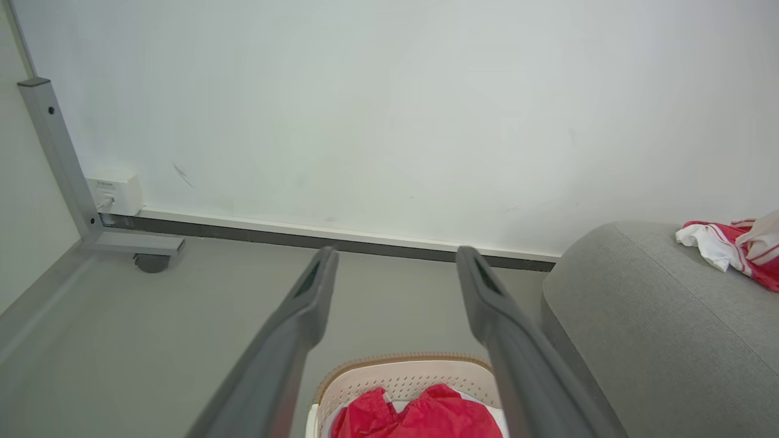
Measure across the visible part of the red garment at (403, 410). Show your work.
Real span ≈ 20.9 cm
Edge pixels: (341, 410), (487, 410)
Span in pixels = 487 - 341 = 146 px
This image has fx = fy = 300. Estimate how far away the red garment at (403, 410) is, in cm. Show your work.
Distance from the camera = focal length · real span / span in pixels = 300 · 20.9 / 146 = 42.9 cm
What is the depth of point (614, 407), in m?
0.49
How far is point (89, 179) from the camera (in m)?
0.61
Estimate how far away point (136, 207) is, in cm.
68.6
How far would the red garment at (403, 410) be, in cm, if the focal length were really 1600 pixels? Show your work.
Distance from the camera = focal length · real span / span in pixels = 1600 · 20.9 / 146 = 229.0 cm
